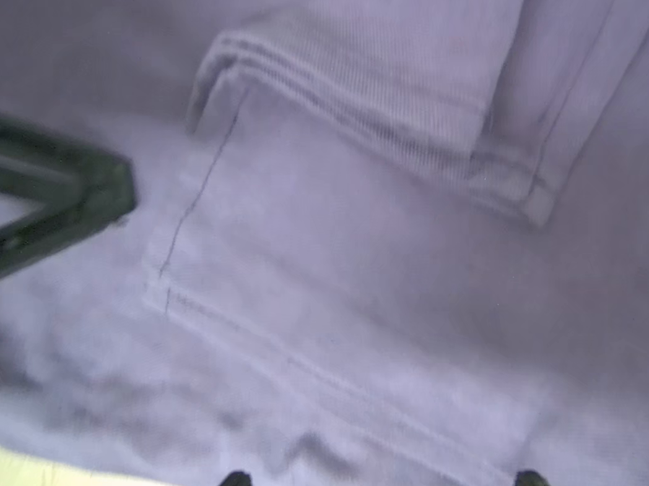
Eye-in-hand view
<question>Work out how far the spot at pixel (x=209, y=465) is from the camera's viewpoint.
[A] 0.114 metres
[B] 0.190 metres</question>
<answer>B</answer>
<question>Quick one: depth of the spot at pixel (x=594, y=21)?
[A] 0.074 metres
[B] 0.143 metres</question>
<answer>B</answer>
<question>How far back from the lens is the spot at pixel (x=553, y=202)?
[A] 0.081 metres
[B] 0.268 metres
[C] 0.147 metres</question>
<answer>C</answer>
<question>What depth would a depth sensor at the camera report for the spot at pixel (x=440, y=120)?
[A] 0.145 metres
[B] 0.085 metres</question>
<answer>A</answer>
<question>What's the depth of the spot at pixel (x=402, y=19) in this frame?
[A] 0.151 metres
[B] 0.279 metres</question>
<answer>A</answer>
